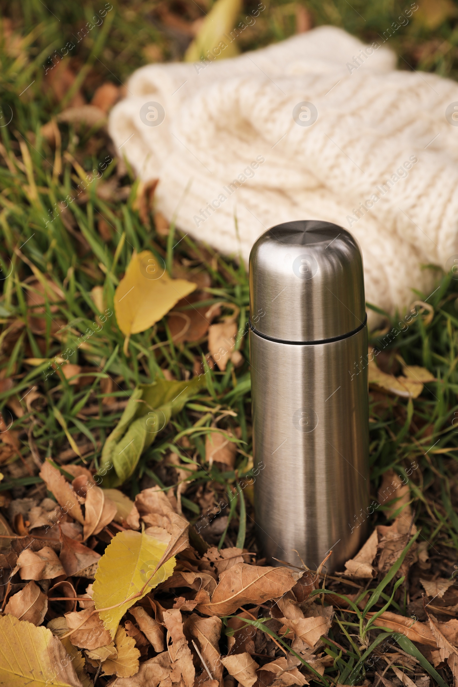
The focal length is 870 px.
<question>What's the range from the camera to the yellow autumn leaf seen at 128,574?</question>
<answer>approx. 52.0cm</answer>
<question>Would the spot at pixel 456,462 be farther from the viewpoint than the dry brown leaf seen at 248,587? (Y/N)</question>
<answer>Y</answer>
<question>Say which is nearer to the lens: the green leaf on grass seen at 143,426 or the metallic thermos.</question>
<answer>the metallic thermos</answer>
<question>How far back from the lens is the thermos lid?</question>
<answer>approx. 49.6cm</answer>
